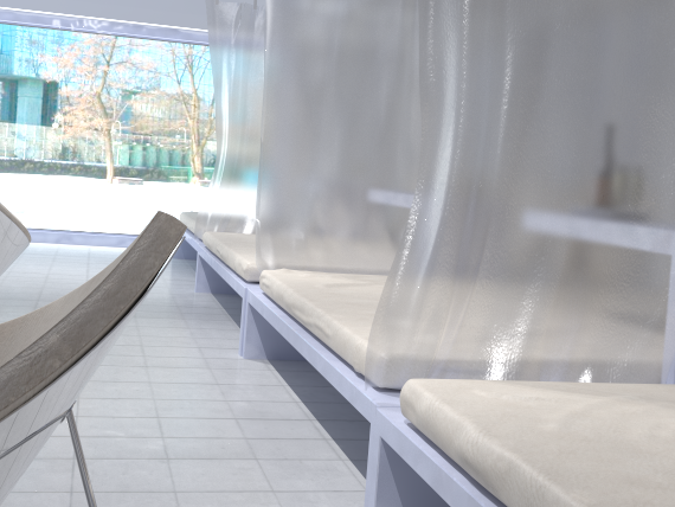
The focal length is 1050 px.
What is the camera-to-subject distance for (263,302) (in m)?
4.15

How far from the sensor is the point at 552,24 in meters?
2.46

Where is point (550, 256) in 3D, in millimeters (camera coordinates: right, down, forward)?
(507, 7, 2488)

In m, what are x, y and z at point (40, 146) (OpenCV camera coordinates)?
(-3.04, -1.10, 10.87)

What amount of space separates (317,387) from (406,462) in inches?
74.6

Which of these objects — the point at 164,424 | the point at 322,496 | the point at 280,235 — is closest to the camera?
the point at 322,496

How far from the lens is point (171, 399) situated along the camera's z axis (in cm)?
370

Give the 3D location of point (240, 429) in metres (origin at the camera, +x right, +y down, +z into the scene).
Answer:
(-0.30, 0.55, 3.36)

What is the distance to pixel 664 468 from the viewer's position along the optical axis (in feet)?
5.52

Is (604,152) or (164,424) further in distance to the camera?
(164,424)

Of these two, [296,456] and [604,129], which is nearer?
[604,129]

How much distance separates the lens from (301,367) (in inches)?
175

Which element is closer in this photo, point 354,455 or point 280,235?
point 354,455

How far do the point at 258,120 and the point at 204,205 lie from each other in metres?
0.65

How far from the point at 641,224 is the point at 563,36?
51 cm

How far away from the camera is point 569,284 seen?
2508 mm

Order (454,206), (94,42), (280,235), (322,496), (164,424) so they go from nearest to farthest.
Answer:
(454,206) → (322,496) → (164,424) → (280,235) → (94,42)

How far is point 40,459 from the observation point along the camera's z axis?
2895 mm

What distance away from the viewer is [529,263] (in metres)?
2.50

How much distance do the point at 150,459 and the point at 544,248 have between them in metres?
1.26

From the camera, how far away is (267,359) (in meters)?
4.58

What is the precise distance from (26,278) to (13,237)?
10.0 feet

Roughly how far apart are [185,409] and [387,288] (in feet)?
4.37
